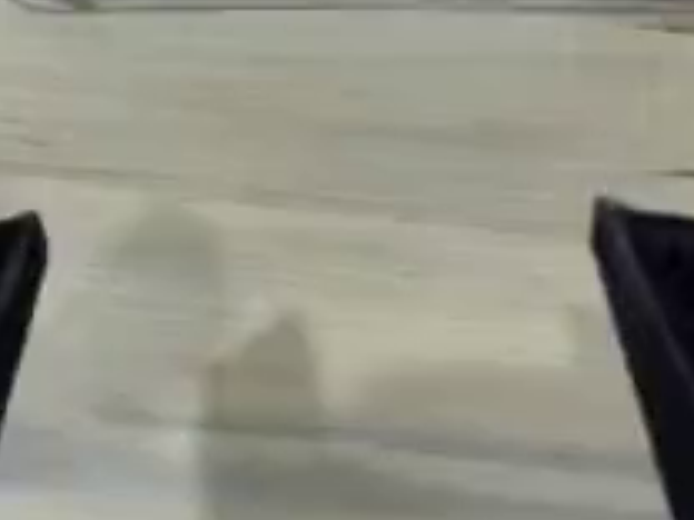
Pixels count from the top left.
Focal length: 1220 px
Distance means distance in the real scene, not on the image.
The distance from pixel (352, 48) to pixel (395, 395) is 14.0 cm.
distance from pixel (158, 355) to pixel (148, 381) is roughly 1.1 cm
Seen from the camera, pixel (385, 271) lies at a depth of 48.4 cm.
